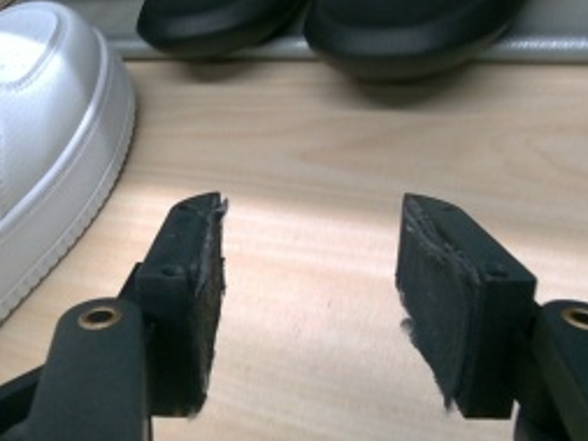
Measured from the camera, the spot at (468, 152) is 19.5 cm away.
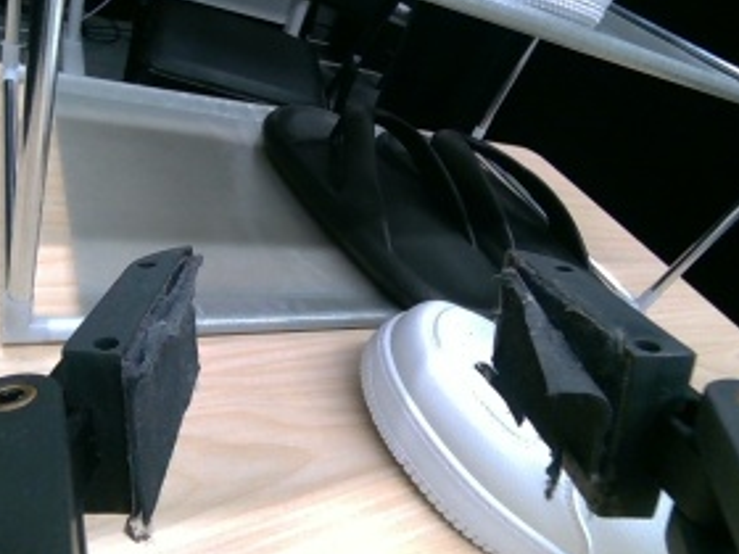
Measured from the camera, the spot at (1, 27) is 162.8 cm away.
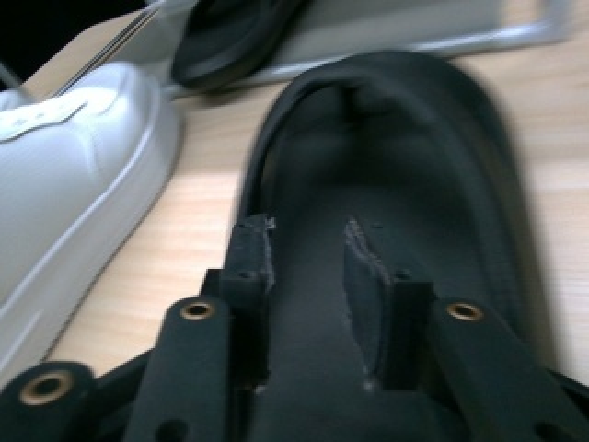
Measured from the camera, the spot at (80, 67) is 52.6 cm away.
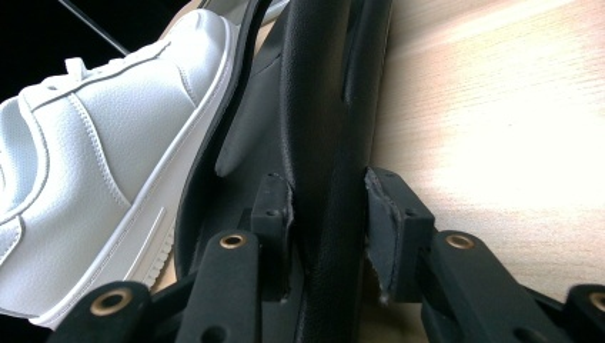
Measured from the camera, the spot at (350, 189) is 9.4 cm away.
